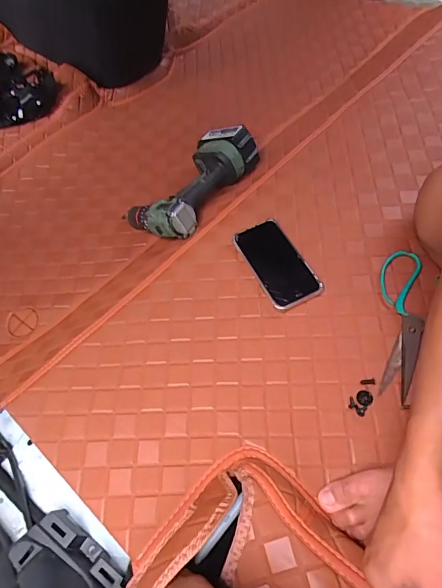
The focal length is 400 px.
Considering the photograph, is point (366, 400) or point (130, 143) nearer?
point (366, 400)

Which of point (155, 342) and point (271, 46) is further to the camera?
point (271, 46)

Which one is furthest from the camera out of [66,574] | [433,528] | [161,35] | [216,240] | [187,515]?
[161,35]

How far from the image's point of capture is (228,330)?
0.561m

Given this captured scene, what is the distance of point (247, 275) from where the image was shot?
0.602m

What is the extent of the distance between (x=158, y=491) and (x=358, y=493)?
225mm

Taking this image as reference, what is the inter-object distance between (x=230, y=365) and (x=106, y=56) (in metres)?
0.820

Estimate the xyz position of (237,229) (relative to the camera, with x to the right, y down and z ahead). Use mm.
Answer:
(26, -104, 640)

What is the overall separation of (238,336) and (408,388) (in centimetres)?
22.8

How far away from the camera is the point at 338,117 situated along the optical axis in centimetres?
74.0

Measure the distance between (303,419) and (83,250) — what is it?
0.501m

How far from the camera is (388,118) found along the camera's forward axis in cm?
73.0

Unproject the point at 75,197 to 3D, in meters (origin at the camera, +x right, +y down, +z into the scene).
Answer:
(-0.294, -0.196, 0.811)

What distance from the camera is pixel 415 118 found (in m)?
0.731

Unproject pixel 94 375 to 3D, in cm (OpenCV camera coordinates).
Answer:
(-17.2, 11.0, 54.5)

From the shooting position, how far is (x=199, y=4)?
987mm

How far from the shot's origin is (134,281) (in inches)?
25.13

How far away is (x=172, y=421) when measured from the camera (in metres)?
0.506

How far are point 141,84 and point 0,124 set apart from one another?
31.9 cm

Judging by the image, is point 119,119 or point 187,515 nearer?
point 187,515

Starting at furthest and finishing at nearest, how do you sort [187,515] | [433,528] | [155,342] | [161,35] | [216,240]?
[161,35], [216,240], [155,342], [187,515], [433,528]

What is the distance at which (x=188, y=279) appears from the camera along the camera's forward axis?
2.011ft

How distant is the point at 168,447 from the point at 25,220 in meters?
0.552
